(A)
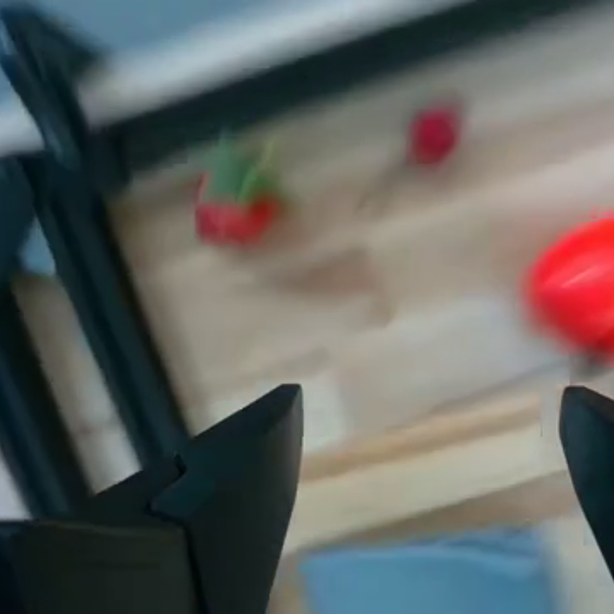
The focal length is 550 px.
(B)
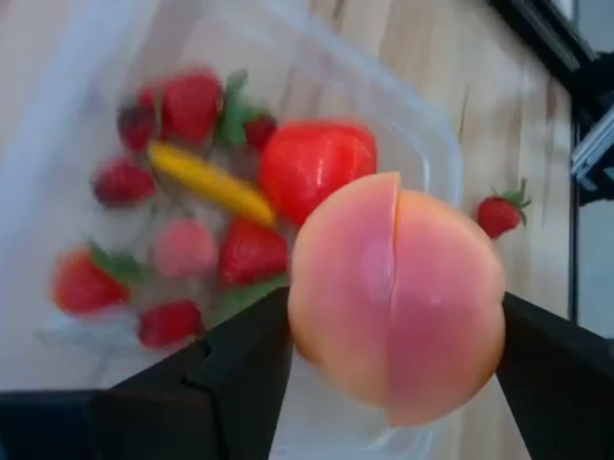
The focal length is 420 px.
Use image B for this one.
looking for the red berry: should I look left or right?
left

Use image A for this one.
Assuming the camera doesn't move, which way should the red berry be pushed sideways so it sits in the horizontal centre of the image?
left

